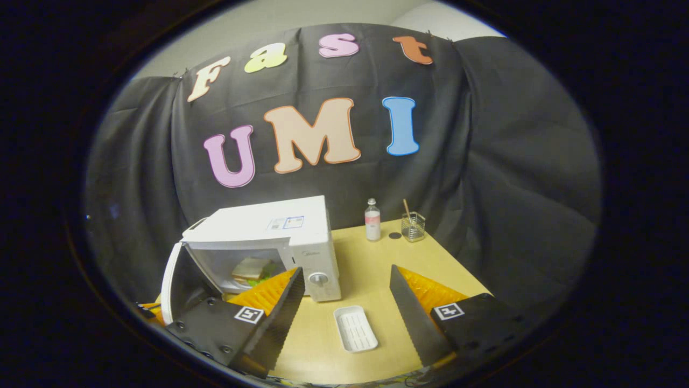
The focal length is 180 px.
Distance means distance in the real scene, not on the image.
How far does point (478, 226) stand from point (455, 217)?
159 mm

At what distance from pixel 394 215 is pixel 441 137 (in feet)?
1.631

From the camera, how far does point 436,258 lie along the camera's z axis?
512mm

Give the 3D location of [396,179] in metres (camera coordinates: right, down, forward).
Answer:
(0.237, -0.103, 0.756)

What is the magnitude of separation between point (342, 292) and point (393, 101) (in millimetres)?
827

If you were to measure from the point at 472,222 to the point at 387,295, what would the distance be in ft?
2.462

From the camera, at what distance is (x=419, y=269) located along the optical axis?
0.485 meters

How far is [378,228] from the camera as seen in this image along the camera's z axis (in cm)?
67.6

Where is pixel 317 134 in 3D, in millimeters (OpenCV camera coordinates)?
(-108, -291, 639)

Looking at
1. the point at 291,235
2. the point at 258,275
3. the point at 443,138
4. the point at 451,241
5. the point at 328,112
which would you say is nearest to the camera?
the point at 291,235

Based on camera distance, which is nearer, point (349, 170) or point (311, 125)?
point (311, 125)

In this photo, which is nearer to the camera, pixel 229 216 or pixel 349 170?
pixel 229 216

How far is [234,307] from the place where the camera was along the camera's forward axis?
6.2 cm

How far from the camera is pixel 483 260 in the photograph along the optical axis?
2.362 feet

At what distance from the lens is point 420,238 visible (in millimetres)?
642

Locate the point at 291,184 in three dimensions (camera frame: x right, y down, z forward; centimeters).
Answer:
(-22.4, -7.6, 70.9)

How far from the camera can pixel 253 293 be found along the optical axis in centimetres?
8.8

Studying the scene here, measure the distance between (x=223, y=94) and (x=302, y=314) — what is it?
41.07 inches

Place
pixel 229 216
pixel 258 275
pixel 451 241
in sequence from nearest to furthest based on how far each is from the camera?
pixel 258 275
pixel 229 216
pixel 451 241

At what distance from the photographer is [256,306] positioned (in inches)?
2.91

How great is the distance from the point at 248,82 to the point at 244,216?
686 millimetres

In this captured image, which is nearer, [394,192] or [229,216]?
[229,216]

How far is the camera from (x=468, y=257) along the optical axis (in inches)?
32.55
